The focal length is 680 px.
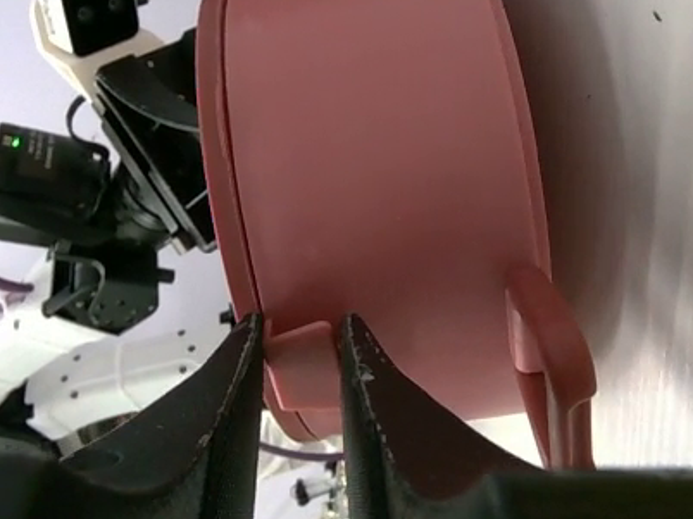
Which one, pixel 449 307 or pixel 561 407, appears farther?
pixel 449 307

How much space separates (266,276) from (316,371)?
2.3cm

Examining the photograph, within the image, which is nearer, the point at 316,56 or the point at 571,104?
the point at 316,56

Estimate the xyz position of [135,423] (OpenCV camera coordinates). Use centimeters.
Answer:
(-2.8, 2.1, 8.7)

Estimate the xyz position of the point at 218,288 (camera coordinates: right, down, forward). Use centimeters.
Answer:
(-18.1, 4.0, 94.7)

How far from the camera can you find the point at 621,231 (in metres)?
0.155

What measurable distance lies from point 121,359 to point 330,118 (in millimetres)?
503

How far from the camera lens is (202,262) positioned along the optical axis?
3.029 feet

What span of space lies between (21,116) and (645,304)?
0.792 meters

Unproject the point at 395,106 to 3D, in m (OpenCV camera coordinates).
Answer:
(0.010, -0.033, 0.142)

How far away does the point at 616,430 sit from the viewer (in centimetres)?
18.0

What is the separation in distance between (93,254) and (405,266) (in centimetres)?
32.0

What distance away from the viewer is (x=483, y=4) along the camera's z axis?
146 mm

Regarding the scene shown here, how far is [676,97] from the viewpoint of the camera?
12.2 centimetres

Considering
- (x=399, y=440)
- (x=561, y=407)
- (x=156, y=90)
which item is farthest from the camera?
(x=156, y=90)

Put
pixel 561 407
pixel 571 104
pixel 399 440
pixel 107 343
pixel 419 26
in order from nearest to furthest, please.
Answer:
1. pixel 399 440
2. pixel 561 407
3. pixel 419 26
4. pixel 571 104
5. pixel 107 343

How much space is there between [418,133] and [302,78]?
0.028m

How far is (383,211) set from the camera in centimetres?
14.3

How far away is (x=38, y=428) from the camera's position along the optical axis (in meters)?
0.587

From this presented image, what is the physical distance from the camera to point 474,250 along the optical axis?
0.476 feet

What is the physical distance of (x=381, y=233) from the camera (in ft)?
0.470

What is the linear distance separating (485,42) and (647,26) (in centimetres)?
3.2
